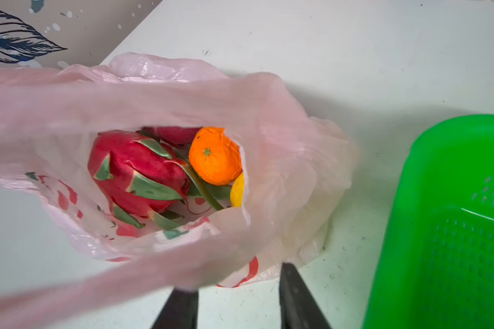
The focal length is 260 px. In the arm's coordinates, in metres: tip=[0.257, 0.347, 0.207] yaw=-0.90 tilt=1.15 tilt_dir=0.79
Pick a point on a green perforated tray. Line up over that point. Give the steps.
Green perforated tray: pixel (392, 220)
Where the gripper would land: (291, 318)
Error right in the picture: about 0.086 m
Error up in the picture: about 0.045 m
Picture right, in the arm's axes = (cos(yaw), sin(yaw)) = (cos(-0.90), sin(-0.90)) = (0.622, -0.783)
Picture up, in the arm's axes = (-sin(yaw), cos(yaw)) = (0.783, 0.622)
Move = error right * picture right + error up * picture up = 0.086 * (0.622, -0.783) + 0.045 * (0.783, 0.622) = (0.089, -0.039) m
Target = tip + move = (0.257, 0.347) + (0.089, -0.039) = (0.346, 0.308) m
Distance to move = sqrt(0.089^2 + (-0.039)^2) = 0.097 m
Lined up before the move (within 0.02 m)? 0.097 >= 0.02, so no
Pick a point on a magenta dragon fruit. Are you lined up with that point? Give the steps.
Magenta dragon fruit: pixel (134, 172)
Where the gripper would land: (291, 318)
Error right in the picture: about -0.140 m
Error up in the picture: about 0.118 m
Picture right, in the arm's axes = (cos(yaw), sin(yaw)) = (cos(-0.90), sin(-0.90)) = (0.622, -0.783)
Picture up, in the arm's axes = (-sin(yaw), cos(yaw)) = (0.783, 0.622)
Move = error right * picture right + error up * picture up = -0.140 * (0.622, -0.783) + 0.118 * (0.783, 0.622) = (0.005, 0.183) m
Target = tip + move = (0.257, 0.347) + (0.005, 0.183) = (0.262, 0.530) m
Distance to move = sqrt(0.005^2 + 0.183^2) = 0.183 m
Lined up (within 0.02 m)? 0.183 >= 0.02, so no
